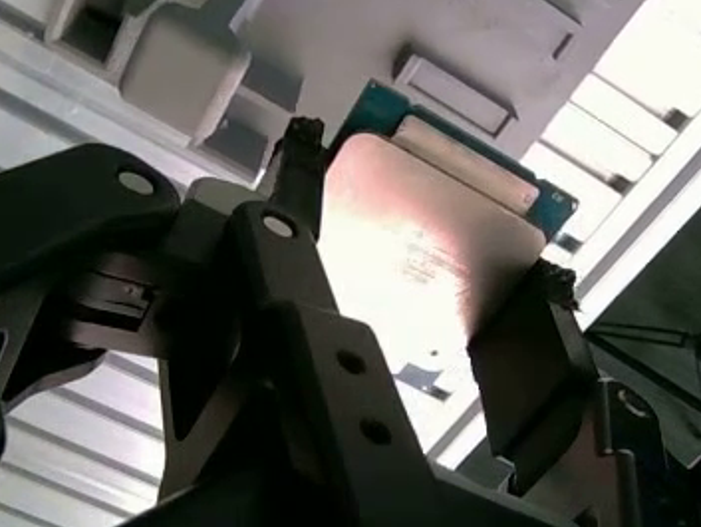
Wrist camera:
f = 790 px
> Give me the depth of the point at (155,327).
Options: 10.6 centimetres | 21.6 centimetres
10.6 centimetres
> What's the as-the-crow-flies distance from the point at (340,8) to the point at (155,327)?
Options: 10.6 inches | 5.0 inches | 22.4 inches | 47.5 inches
10.6 inches
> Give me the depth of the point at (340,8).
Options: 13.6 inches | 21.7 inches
13.6 inches
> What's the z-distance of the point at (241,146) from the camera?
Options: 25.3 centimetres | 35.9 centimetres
35.9 centimetres
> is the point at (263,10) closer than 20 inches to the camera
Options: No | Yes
Yes
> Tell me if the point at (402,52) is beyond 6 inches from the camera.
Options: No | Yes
Yes
